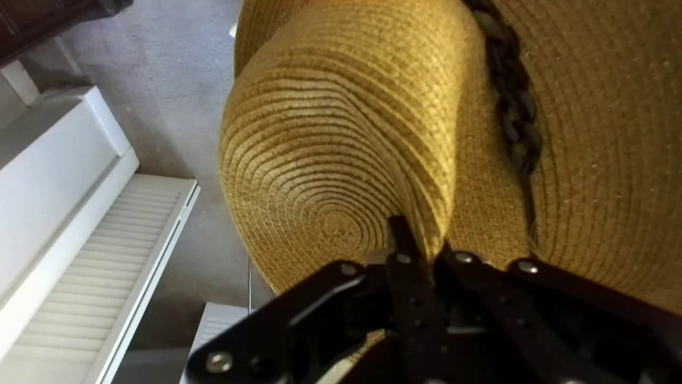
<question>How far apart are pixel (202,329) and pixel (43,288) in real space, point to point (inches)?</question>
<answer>51.2 in.</answer>
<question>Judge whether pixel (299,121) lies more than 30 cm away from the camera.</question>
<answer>No.</answer>
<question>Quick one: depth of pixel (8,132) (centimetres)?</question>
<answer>126.2 cm.</answer>
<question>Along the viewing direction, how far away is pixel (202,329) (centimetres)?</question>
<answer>234.0 cm.</answer>
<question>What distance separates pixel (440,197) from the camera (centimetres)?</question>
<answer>13.2 cm.</answer>
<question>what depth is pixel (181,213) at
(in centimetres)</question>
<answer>156.7 cm.</answer>
